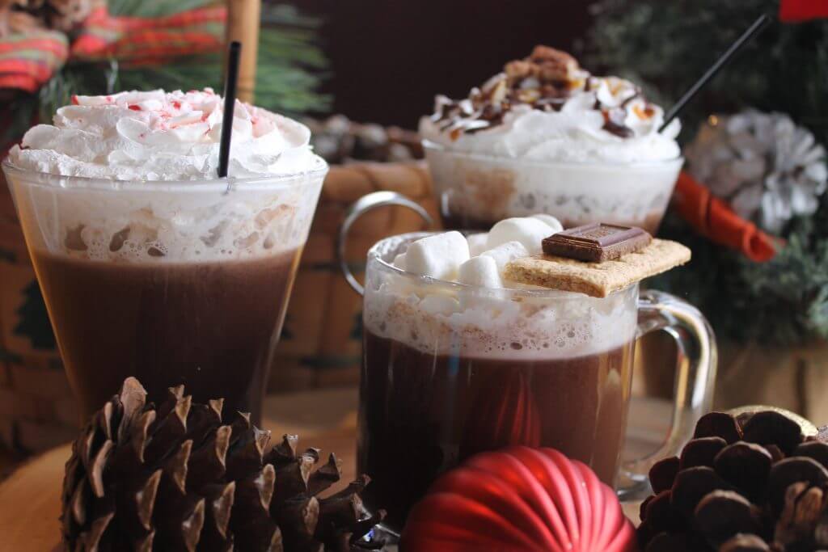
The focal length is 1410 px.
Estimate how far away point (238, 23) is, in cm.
57.4
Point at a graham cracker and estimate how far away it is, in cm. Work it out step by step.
Position in the image: (597, 271)
Opposite edges: (509, 279), (689, 259)
Size in pixels = sqrt((689 - 509)**2 + (279 - 259)**2) = 181 px
Actual size ~ 5.7 cm
Distance = focal length * actual size / size in pixels = 1410 * 5.7 / 181 = 44.4 cm
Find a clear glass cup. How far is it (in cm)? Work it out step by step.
Position in the image: (507, 374)
Opposite edges: (365, 368), (712, 381)
Size in pixels = sqrt((712 - 365)**2 + (381 - 368)**2) = 347 px
Actual size ~ 11.4 cm
Distance = focal length * actual size / size in pixels = 1410 * 11.4 / 347 = 46.3 cm
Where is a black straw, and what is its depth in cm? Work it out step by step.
Position in the image: (229, 105)
Opposite edges: (221, 176), (235, 40)
Size in pixels = sqrt((235 - 221)**2 + (176 - 40)**2) = 137 px
Actual size ~ 4.4 cm
Distance = focal length * actual size / size in pixels = 1410 * 4.4 / 137 = 45.3 cm
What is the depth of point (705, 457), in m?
0.423
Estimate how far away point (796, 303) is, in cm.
66.3
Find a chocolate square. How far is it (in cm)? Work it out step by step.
Position in the image: (597, 242)
Opposite edges: (543, 246), (652, 238)
Size in pixels = sqrt((652 - 543)**2 + (246 - 238)**2) = 109 px
Actual size ~ 3.5 cm
Distance = focal length * actual size / size in pixels = 1410 * 3.5 / 109 = 45.3 cm
